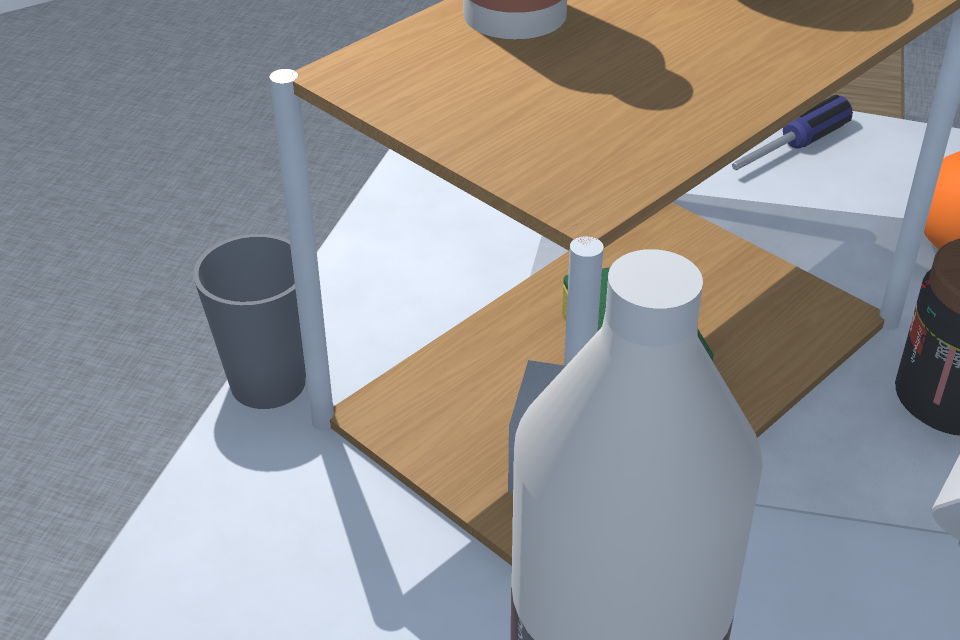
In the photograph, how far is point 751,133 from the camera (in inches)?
24.13

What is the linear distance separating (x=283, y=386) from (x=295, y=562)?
0.125m

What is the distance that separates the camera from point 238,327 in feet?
2.522

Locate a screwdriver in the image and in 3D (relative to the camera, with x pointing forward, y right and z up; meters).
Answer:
(806, 128), at (1.022, 0.251, 0.147)

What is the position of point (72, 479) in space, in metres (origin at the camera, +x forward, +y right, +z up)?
(2.032, -0.621, -0.243)

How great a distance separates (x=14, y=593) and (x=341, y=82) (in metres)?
1.442

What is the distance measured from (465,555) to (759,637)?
6.41 inches

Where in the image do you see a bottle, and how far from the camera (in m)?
(634, 476), 0.437 m

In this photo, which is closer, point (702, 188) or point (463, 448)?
point (463, 448)

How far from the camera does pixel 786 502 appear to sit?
760 millimetres

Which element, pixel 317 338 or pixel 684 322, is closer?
pixel 684 322

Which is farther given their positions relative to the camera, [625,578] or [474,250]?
[474,250]

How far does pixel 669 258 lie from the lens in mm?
431

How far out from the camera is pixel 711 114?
625 mm

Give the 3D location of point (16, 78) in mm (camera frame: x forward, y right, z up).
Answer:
(2935, -1021, 532)

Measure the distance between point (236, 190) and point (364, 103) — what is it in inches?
79.68

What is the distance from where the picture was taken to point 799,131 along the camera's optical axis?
1.022 meters

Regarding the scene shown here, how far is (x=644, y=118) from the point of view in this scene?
0.623 metres

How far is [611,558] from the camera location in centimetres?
44.9
